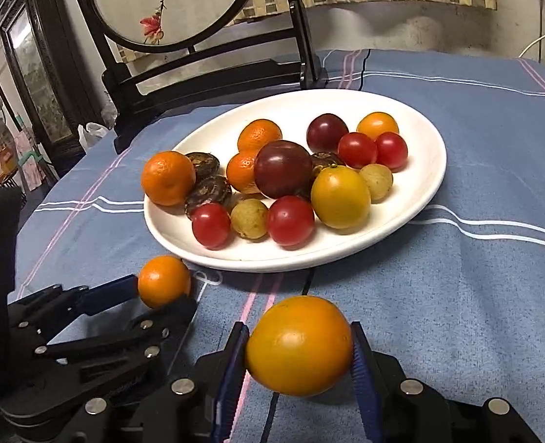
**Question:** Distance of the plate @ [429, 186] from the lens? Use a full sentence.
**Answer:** Relative to the camera, the plate @ [429, 186] sits at a depth of 17.2cm.

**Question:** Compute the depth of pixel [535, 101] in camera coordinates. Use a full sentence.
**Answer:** The depth of pixel [535, 101] is 27.2cm.

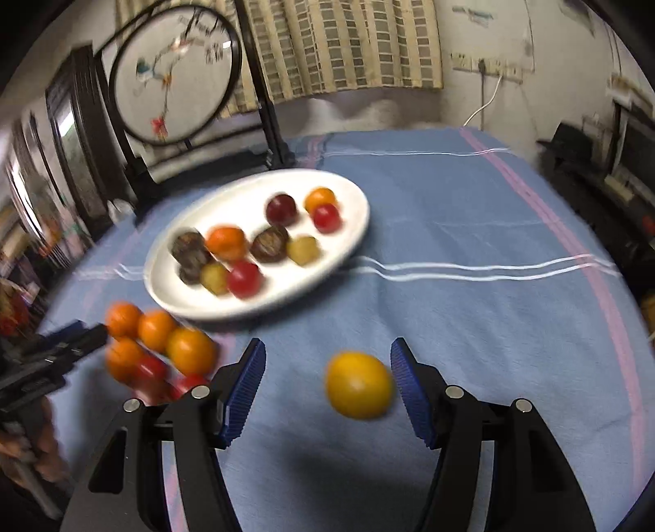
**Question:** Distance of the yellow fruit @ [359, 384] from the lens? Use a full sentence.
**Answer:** Relative to the camera, the yellow fruit @ [359, 384] sits at a depth of 12.0cm.

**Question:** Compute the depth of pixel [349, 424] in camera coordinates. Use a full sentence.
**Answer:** The depth of pixel [349, 424] is 13.1cm.

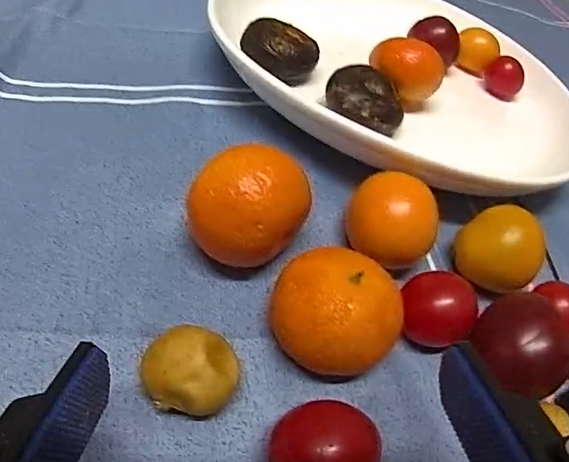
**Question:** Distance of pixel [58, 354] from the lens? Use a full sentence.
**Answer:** Relative to the camera, pixel [58, 354] sits at a depth of 14.1cm.

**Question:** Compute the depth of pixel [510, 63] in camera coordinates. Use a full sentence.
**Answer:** The depth of pixel [510, 63] is 30.4cm.

